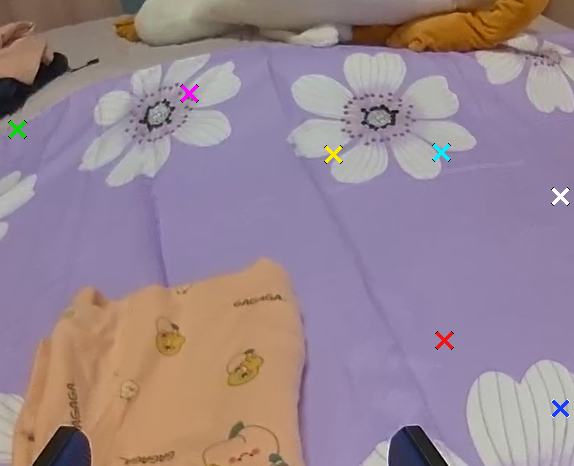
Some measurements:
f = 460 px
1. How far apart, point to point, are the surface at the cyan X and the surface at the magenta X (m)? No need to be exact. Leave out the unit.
0.34
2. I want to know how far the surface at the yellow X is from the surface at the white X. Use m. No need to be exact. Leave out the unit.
0.25
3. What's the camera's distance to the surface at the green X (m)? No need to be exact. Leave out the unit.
0.64
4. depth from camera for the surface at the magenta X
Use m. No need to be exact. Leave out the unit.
0.60
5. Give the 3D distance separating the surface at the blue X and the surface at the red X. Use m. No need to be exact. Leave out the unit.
0.09
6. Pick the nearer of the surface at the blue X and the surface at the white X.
surface at the blue X
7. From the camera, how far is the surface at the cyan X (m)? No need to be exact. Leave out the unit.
0.50
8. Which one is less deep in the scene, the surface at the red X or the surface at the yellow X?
surface at the red X
